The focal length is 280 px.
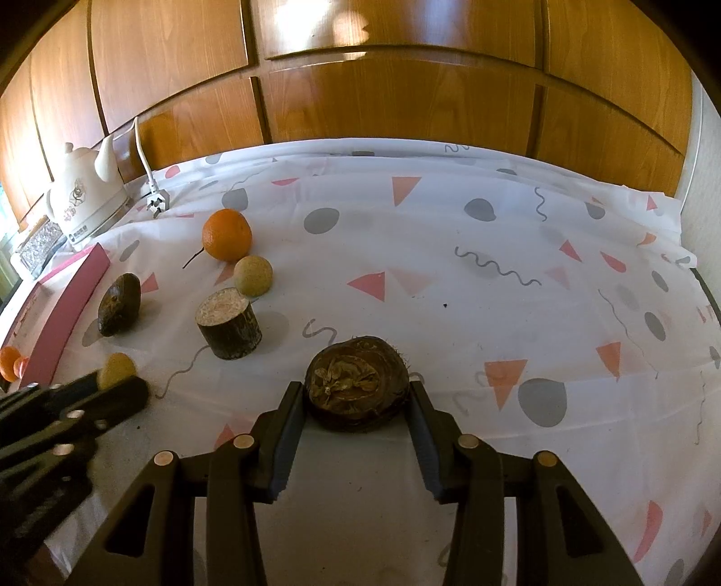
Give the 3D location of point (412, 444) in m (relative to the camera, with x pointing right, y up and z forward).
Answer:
(0.024, -0.055, 0.106)

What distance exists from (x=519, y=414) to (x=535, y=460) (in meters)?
0.052

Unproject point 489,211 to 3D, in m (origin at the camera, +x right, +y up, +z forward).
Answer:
(0.121, 0.092, 0.215)

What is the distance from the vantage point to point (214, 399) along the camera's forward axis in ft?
0.400

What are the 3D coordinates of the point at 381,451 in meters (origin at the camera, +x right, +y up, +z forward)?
(0.011, -0.057, 0.105)

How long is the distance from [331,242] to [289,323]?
78 mm

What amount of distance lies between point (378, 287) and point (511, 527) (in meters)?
0.148

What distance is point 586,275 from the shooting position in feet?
0.544

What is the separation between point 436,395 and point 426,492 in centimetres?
4.5

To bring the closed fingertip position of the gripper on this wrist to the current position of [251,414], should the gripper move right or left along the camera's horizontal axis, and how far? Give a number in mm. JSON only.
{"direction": "left", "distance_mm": 49}

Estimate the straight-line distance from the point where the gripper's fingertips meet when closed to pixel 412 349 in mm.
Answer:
35

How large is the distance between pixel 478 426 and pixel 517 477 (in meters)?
0.047

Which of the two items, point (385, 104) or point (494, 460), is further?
point (385, 104)

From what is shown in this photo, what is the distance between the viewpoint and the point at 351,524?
84mm

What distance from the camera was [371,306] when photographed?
15.9 centimetres

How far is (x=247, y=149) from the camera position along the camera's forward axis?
1.076 ft

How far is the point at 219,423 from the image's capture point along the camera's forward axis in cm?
11.3

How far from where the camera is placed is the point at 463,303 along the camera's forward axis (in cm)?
15.6

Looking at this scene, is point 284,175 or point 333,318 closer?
point 333,318

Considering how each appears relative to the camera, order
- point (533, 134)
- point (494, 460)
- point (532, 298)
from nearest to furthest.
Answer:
point (494, 460) → point (532, 298) → point (533, 134)

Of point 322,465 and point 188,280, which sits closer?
point 322,465

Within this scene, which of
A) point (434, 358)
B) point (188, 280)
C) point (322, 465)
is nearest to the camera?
point (322, 465)

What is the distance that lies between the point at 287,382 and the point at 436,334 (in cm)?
8.0

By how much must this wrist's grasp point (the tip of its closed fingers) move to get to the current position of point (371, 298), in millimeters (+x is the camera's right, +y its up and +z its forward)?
(9, 46, 34)

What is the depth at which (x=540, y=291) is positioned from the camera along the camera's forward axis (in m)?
0.158

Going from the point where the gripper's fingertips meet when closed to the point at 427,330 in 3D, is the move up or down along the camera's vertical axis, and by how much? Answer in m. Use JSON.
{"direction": "up", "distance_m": 0.028}

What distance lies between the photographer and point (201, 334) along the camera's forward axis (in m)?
0.151
